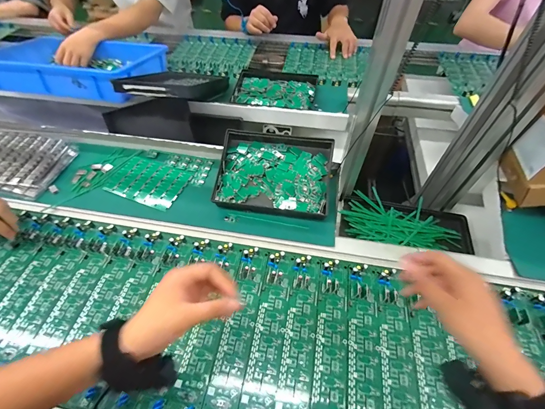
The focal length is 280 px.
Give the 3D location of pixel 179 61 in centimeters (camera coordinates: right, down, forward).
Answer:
(-32.7, -50.2, 98.0)

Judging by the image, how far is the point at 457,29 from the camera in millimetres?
920

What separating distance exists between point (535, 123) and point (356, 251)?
0.378m

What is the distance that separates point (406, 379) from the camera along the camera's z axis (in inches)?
15.92

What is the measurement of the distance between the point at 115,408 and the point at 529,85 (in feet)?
2.569

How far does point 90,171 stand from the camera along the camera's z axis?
2.094ft

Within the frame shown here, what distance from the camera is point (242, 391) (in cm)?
39.2

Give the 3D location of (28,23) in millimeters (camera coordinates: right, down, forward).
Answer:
(-1126, -833, 1265)

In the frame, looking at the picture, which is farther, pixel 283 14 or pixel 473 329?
pixel 283 14

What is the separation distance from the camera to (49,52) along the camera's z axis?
2.925 ft

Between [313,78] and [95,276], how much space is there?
2.493 feet

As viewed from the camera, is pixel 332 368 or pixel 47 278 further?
pixel 47 278

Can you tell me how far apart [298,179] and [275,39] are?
0.776 metres

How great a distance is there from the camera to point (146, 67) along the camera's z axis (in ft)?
2.550

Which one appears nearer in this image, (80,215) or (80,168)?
(80,215)

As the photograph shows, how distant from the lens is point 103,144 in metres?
0.691

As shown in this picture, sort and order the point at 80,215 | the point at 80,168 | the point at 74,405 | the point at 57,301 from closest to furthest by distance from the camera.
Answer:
1. the point at 74,405
2. the point at 57,301
3. the point at 80,215
4. the point at 80,168

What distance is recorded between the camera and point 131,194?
596mm

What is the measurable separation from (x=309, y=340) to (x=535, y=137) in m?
0.514

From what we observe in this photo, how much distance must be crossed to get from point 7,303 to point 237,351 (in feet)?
1.338

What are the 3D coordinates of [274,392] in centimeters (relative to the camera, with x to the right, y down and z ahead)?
(0.2, 26.5, 39.2)

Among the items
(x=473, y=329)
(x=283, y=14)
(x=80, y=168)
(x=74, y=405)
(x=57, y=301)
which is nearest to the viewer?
(x=473, y=329)

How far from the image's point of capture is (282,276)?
1.635 ft
